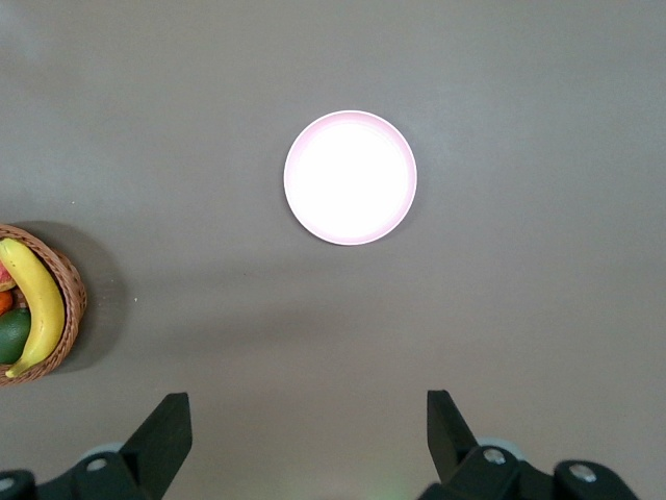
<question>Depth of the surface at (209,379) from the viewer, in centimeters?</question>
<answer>66.6 cm.</answer>
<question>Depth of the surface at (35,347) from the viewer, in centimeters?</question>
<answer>58.6 cm.</answer>
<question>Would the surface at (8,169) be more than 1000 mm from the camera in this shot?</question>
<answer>No.</answer>
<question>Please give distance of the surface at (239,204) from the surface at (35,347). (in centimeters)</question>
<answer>36.4 cm.</answer>
